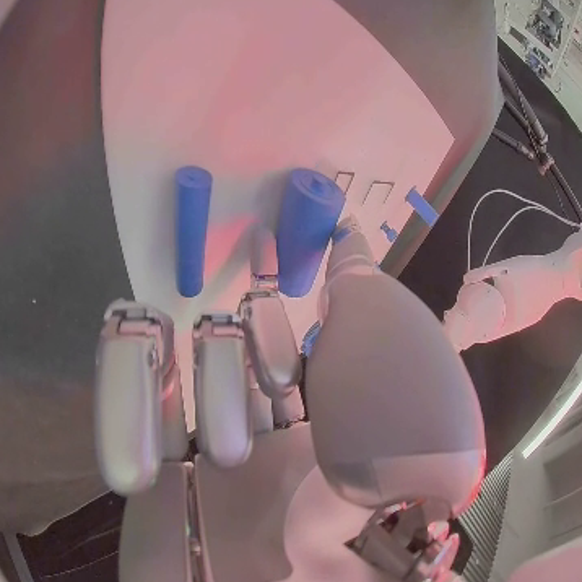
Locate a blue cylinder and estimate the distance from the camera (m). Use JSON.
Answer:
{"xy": [309, 226], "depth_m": 0.106}

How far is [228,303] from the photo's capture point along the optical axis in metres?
0.154

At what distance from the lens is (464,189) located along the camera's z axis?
525mm

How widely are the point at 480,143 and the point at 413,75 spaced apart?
1.688 feet

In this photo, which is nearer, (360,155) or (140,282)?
(140,282)

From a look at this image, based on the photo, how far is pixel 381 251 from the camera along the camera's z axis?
1.068 ft

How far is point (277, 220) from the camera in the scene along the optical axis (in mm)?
133

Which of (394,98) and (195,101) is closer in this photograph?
(195,101)

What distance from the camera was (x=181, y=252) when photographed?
8.6 centimetres

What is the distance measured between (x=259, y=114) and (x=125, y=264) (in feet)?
0.259

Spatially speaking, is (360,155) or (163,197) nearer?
(163,197)

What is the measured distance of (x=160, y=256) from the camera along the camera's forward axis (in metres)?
0.094

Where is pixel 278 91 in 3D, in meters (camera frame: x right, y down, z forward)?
(-0.006, -0.068, 0.079)

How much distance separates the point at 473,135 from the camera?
0.308 metres

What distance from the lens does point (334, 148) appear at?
4.81 inches

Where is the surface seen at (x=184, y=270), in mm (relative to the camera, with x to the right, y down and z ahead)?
(-48, -7, 92)

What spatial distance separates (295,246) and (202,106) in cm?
7.0

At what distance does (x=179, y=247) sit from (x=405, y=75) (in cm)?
16.5
